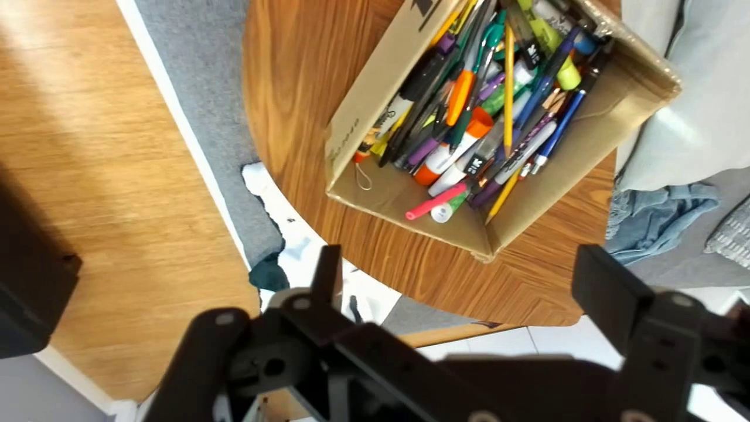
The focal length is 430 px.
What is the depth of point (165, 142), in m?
1.466
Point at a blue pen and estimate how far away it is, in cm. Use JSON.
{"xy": [561, 53], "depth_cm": 34.8}
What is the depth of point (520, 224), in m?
0.469
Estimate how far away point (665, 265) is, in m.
1.285
